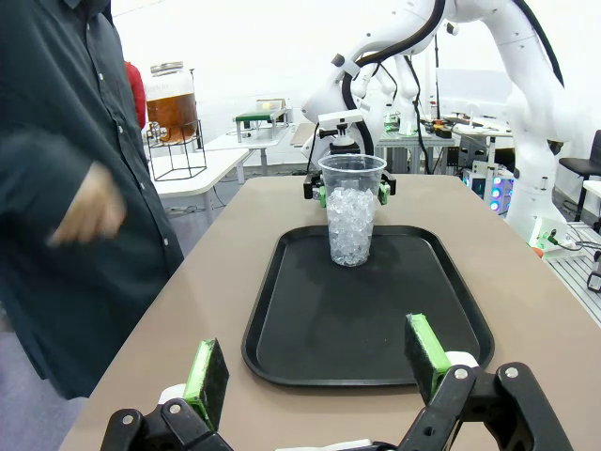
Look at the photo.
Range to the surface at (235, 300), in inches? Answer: Depth: 17.1 inches.
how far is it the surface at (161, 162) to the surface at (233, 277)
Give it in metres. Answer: approx 0.982 metres
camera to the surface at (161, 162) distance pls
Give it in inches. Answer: Close to 50.3 inches.
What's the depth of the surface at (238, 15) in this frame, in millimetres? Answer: 3199 millimetres or so.
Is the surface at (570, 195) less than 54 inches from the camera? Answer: No
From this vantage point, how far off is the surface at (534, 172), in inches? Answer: About 26.6 inches from the camera.
